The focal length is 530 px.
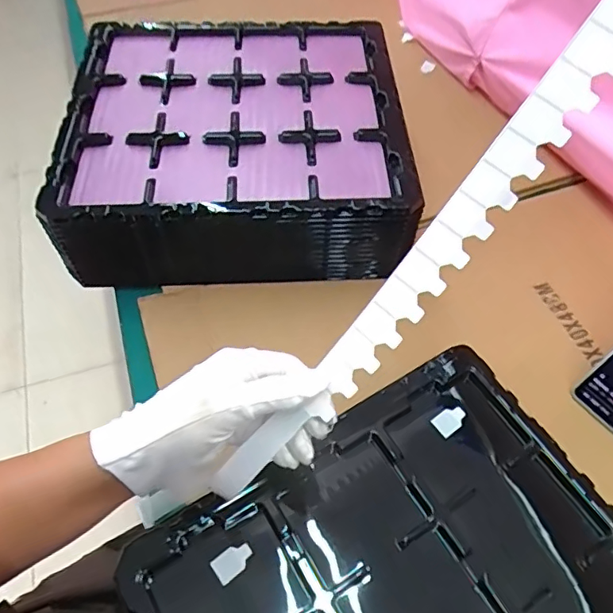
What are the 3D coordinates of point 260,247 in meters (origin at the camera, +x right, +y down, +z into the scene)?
(-0.049, -0.063, 0.560)

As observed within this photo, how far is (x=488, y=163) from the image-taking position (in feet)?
0.955

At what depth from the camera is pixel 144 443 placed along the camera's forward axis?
31.5cm

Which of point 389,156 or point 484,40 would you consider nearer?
point 389,156

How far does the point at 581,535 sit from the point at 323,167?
0.414 metres

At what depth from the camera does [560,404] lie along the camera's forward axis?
0.531m

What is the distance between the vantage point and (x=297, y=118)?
600 millimetres

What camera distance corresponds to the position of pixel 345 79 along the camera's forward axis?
656mm

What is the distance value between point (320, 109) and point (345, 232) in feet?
0.560

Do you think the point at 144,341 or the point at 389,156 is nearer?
the point at 389,156

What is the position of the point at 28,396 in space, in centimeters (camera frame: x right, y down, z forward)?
(-71.6, 23.3, 136.4)

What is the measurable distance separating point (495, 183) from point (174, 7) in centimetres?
86.1

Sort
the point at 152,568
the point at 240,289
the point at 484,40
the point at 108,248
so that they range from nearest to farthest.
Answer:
the point at 152,568
the point at 108,248
the point at 240,289
the point at 484,40

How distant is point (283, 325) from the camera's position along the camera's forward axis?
62.8 cm

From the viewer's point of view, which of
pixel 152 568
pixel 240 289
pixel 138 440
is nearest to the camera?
pixel 138 440

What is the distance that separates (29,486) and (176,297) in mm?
291

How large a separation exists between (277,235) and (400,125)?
204 millimetres

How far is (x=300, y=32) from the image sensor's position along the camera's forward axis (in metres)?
0.699

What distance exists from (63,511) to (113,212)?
0.947 ft

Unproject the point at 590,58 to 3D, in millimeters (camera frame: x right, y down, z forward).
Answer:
(142, -124, 264)

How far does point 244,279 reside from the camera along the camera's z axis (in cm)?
60.0

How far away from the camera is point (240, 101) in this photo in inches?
24.74

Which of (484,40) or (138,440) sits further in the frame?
(484,40)
